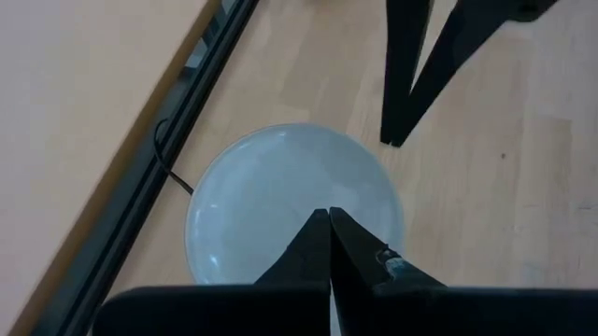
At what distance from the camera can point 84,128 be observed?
0.383 meters

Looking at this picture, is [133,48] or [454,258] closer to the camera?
[454,258]

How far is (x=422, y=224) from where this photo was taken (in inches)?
11.22

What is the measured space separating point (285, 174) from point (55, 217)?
13.44 inches

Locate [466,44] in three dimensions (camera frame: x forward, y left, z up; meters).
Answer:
(0.125, -0.069, 0.052)

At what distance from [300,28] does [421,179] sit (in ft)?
0.831

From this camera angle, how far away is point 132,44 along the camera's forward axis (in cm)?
43.0

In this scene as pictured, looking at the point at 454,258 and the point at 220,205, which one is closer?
the point at 220,205

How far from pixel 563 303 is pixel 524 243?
29.0 cm

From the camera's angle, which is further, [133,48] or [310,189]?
[133,48]

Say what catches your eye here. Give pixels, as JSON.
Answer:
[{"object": "black cord", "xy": [179, 181]}]

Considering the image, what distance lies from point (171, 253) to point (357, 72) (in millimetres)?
291

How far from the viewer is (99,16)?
1.523 feet

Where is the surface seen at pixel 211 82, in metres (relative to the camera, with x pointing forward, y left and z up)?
(0.383, 0.114, 0.111)

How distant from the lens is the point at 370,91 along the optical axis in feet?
1.144

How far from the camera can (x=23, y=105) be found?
41.3cm

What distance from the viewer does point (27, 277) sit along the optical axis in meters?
0.318

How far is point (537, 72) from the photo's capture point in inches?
13.00
